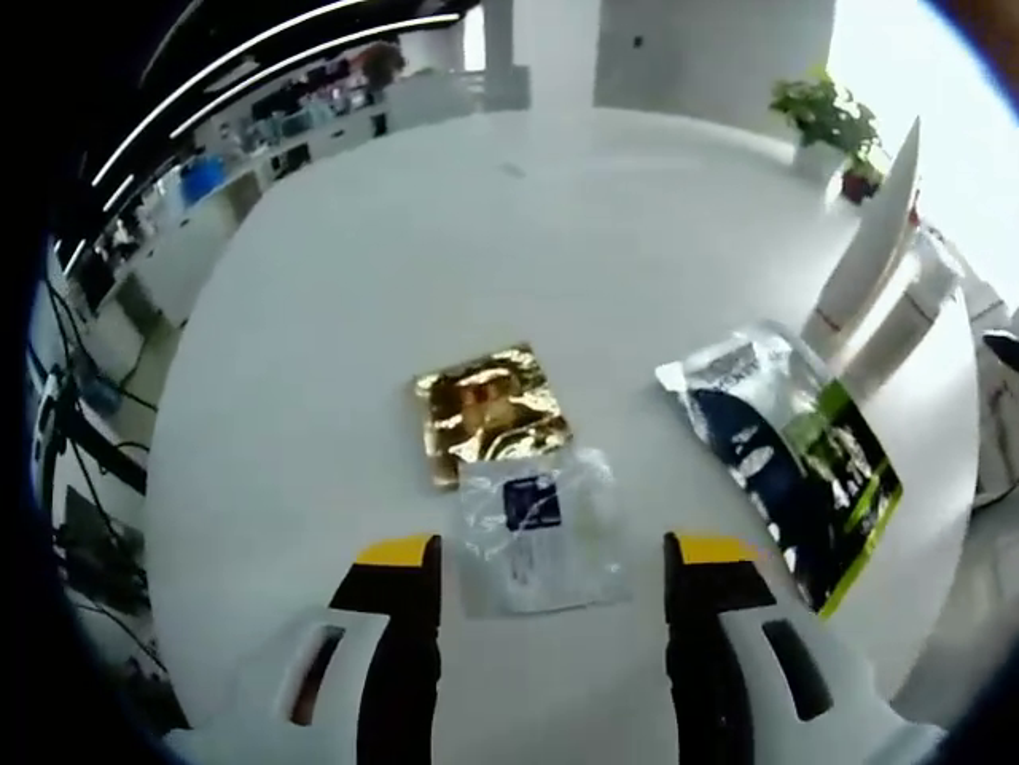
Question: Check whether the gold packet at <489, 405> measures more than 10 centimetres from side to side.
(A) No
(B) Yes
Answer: (A) No

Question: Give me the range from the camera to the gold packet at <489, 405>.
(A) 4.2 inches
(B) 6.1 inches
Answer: (B) 6.1 inches

